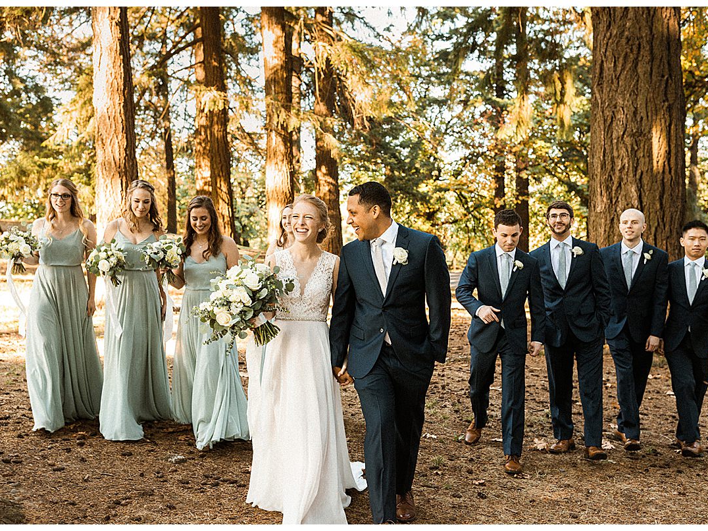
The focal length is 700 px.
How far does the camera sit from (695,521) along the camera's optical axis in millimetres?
4713

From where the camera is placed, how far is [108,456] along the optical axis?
19.1 ft

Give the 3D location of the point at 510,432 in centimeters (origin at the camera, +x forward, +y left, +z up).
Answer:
(567, -126, -135)

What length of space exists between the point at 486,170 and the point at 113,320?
18041 mm

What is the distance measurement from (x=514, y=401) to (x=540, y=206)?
22.9 m

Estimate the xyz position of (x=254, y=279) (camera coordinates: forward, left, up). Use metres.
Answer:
(4.32, 0.61, -0.08)

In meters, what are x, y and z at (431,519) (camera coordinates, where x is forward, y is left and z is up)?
(4.64, -0.51, -1.67)

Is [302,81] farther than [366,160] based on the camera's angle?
No

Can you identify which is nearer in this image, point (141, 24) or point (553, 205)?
point (553, 205)

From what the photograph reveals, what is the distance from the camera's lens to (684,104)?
12.7m

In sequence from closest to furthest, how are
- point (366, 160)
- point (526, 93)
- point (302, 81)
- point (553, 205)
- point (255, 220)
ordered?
point (553, 205) → point (526, 93) → point (302, 81) → point (366, 160) → point (255, 220)

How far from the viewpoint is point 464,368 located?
10.2 meters

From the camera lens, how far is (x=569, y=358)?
242 inches

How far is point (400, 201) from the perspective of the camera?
78.7ft

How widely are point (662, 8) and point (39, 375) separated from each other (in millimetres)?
9343

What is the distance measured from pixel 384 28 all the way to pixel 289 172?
801cm

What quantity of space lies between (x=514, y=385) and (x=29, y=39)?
2228cm

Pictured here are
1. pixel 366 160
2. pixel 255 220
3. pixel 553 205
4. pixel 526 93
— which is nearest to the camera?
pixel 553 205

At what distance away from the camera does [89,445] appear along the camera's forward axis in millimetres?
6073

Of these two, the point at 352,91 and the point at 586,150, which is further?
the point at 586,150

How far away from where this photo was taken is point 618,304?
6.46m

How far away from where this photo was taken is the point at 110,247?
20.5ft

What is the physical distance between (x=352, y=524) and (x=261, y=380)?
1.33m
